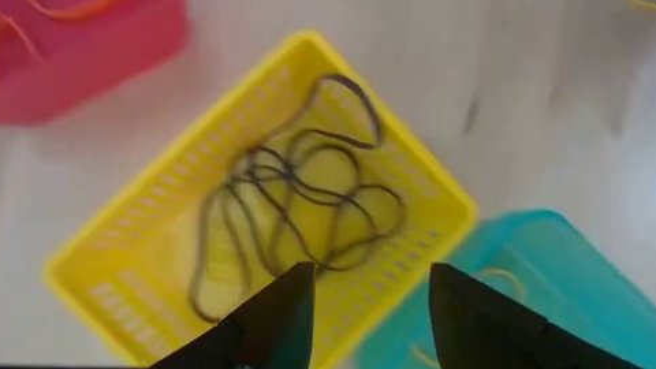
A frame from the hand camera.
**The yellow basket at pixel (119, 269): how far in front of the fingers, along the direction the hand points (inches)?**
3.7 in from the fingertips.

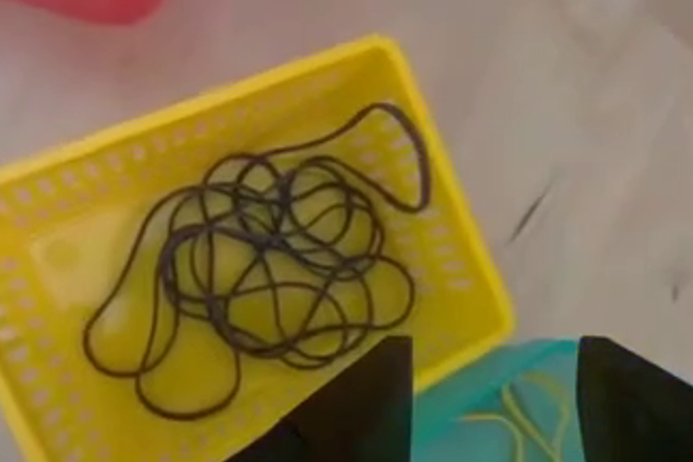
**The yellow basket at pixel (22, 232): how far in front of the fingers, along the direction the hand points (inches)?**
4.8 in from the fingertips.

